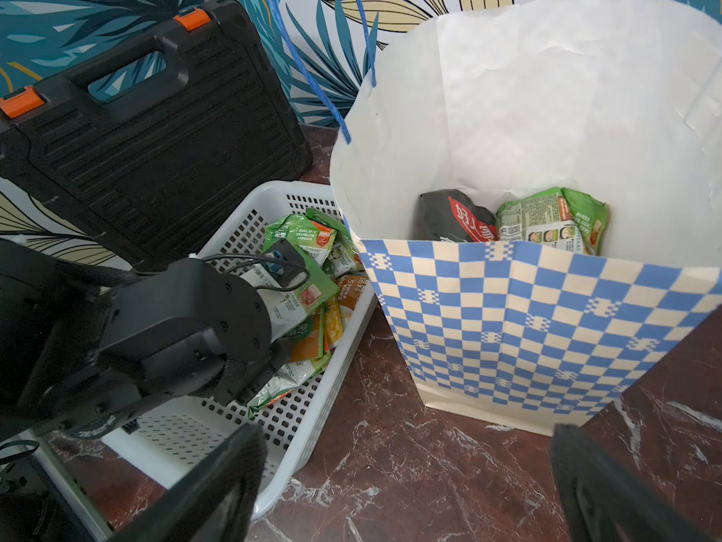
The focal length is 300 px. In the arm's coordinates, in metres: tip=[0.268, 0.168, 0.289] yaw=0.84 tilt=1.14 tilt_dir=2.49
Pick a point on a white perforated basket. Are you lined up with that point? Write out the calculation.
White perforated basket: at (183, 430)
Spot straight below the gripper: (451, 499)
Gap right in the image: about -0.304 m
Gap up in the image: about 0.059 m
Image right, in the arm's axes = (cos(yaw), sin(yaw)) = (cos(0.84), sin(0.84)) = (0.667, 0.745)
Image up, in the arm's axes = (-sin(yaw), cos(yaw)) = (-0.745, 0.667)
Move = gap right * image right + gap up * image up = -0.304 * (0.667, 0.745) + 0.059 * (-0.745, 0.667) = (-0.247, -0.187) m
Goal = tip + move = (0.268, 0.168) + (-0.247, -0.187) = (0.021, -0.019) m
Distance to move = sqrt((-0.247)^2 + (-0.187)^2) = 0.310 m
Lined up (within 0.02 m)? 0.310 >= 0.02, so no
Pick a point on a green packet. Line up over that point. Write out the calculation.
Green packet: at (312, 235)
Spot straight below the gripper: (451, 499)
Gap right in the image: about -0.181 m
Gap up in the image: about 0.301 m
Image right, in the arm's axes = (cos(yaw), sin(yaw)) = (cos(0.84), sin(0.84)) = (0.667, 0.745)
Image up, in the arm's axes = (-sin(yaw), cos(yaw)) = (-0.745, 0.667)
Move = gap right * image right + gap up * image up = -0.181 * (0.667, 0.745) + 0.301 * (-0.745, 0.667) = (-0.345, 0.066) m
Goal = tip + move = (0.268, 0.168) + (-0.345, 0.066) = (-0.077, 0.234) m
Distance to move = sqrt((-0.345)^2 + 0.066^2) = 0.351 m
Lined up before moving (within 0.02 m)? 0.351 >= 0.02, so no
